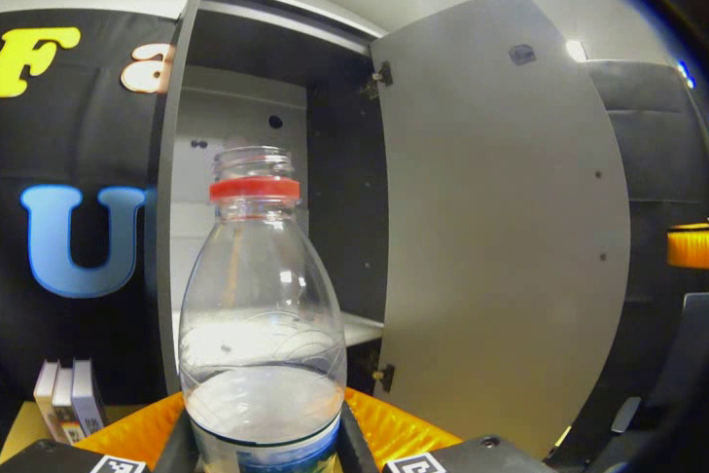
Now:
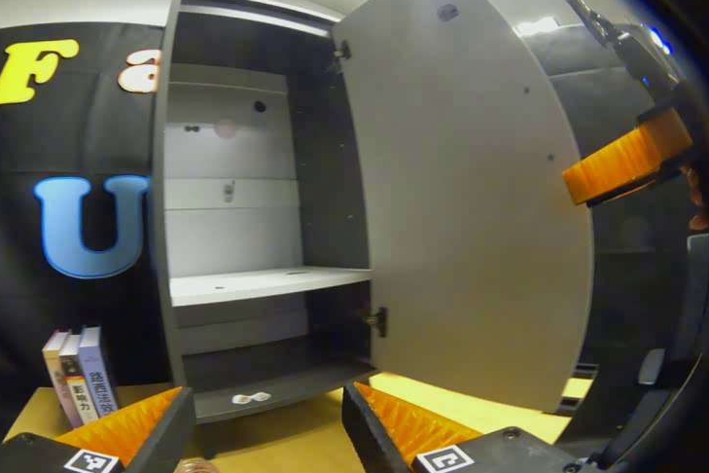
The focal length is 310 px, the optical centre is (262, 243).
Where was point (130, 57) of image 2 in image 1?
[136, 52]
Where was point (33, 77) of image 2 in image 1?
[27, 68]
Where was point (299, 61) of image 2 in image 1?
[324, 75]
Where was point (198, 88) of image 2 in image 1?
[210, 96]
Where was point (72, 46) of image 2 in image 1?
[73, 35]
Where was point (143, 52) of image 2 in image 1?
[150, 46]
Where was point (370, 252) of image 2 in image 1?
[386, 304]
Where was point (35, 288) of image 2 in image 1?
[19, 303]
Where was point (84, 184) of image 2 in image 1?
[75, 194]
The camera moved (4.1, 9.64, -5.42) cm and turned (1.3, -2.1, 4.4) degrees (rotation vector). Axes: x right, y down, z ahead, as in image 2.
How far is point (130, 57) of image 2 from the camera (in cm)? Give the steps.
Match in image 1: (136, 52)
Lens distortion: too large to triangulate
Estimated depth ~ 79.7 cm
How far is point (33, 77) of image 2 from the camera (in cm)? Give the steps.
Match in image 1: (27, 68)
Lens distortion: too large to triangulate
Estimated depth ~ 62.8 cm
